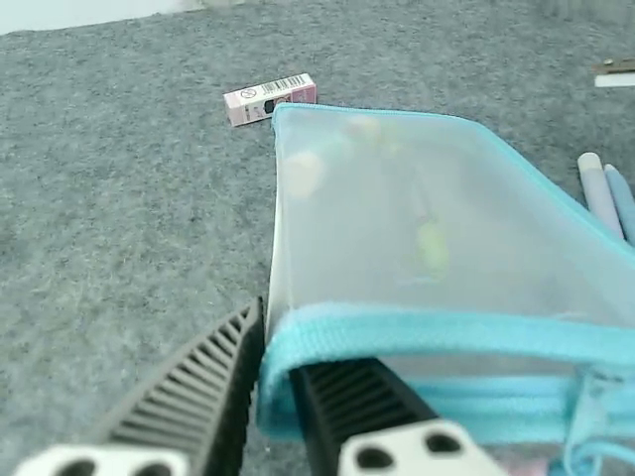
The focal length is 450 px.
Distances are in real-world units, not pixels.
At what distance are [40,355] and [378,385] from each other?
0.164m

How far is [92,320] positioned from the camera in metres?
0.198

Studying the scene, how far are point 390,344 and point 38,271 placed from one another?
0.181 meters

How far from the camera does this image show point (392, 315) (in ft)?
0.328

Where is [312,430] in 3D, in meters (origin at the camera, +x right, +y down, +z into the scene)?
(0.000, 0.038, 0.088)

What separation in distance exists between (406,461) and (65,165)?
0.776 feet

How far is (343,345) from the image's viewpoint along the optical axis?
0.095 meters

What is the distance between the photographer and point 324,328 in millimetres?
97

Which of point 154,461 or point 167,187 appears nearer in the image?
point 154,461

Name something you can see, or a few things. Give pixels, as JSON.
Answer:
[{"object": "pouch", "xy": [418, 229]}]

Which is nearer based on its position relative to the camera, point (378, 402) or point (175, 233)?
point (378, 402)

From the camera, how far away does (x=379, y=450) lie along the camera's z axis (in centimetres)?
7.2

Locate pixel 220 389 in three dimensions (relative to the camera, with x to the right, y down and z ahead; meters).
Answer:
(-0.018, 0.030, 0.089)

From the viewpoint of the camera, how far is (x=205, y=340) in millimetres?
106

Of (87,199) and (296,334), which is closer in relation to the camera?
(296,334)

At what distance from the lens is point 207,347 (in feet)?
0.340

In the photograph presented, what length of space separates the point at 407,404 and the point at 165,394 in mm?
47

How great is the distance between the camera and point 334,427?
8.0 centimetres
